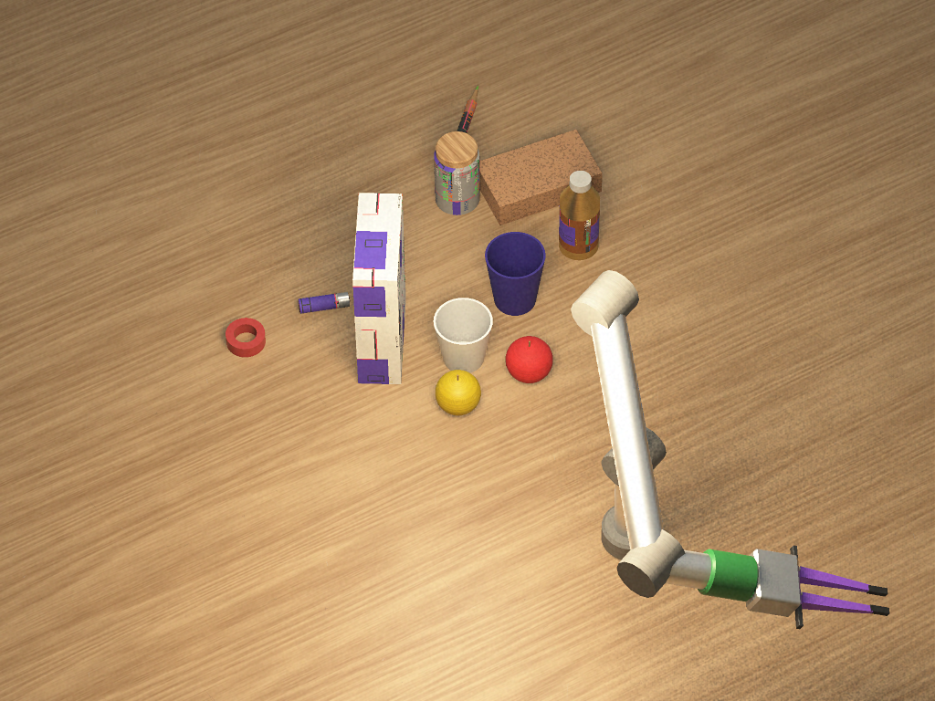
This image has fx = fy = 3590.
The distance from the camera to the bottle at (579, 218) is 5.0 m.
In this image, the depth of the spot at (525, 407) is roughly 4.9 m.
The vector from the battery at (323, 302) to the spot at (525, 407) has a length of 0.3 m.
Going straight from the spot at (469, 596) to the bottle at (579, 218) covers 0.6 m.
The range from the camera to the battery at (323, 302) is 5.0 m.
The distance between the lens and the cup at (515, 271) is 5.0 m.
